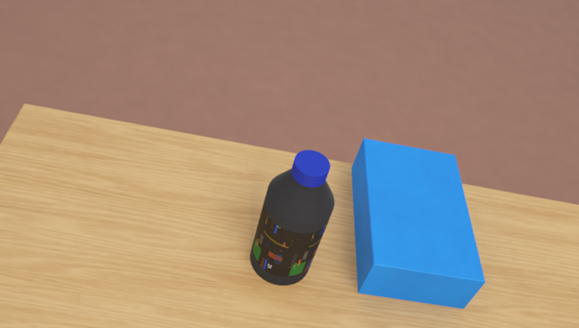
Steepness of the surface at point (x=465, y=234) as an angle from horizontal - 0°
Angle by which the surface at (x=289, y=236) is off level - 90°
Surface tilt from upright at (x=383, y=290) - 0°
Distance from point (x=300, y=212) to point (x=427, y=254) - 14.5 centimetres
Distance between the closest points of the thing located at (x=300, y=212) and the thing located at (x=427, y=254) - 4.8 centimetres
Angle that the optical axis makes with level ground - 44°
